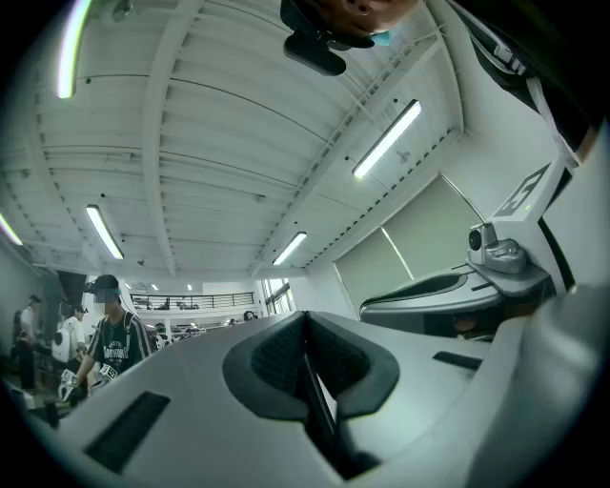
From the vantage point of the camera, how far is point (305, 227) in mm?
3144

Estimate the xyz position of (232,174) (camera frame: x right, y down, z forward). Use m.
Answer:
(-0.903, -0.865, 1.649)

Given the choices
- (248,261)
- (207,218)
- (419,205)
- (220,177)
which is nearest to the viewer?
(220,177)

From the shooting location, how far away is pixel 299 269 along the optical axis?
5.193 meters

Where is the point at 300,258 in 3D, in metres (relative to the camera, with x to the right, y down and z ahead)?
(-0.055, 0.534, 4.545)

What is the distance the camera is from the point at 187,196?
1626 mm

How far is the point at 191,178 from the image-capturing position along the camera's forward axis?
4.776ft

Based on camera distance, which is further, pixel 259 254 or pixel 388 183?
pixel 259 254

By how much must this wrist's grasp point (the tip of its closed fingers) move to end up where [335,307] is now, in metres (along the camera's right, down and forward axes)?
(1.045, 2.004, 4.122)

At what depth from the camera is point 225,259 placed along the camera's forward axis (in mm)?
3266

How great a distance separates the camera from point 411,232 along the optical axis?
2878 mm

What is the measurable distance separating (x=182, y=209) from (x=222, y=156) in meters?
1.038

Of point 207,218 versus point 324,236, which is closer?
point 207,218

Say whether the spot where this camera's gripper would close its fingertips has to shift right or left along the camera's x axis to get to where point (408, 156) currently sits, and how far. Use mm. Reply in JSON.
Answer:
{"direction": "right", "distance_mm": 1592}

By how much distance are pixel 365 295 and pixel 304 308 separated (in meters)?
2.544

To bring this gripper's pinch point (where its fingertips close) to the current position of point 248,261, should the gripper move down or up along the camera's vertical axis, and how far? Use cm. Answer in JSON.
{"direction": "down", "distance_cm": 47.3}

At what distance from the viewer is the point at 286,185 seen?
2.089m

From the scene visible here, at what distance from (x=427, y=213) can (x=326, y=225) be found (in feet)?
7.725

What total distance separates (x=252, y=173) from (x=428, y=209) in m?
3.553

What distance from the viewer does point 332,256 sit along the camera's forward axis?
437.0 cm

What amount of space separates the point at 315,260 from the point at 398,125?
4.277m

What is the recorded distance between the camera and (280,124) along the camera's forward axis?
133.2 centimetres

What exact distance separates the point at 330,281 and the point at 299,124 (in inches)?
162.35

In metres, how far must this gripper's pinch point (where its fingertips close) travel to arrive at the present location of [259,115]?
1.804

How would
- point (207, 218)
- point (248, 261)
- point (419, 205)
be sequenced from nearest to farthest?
1. point (207, 218)
2. point (419, 205)
3. point (248, 261)

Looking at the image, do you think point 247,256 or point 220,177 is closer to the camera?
point 220,177

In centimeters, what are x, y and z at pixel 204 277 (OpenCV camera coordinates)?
(-258.2, 94.7, 331.9)
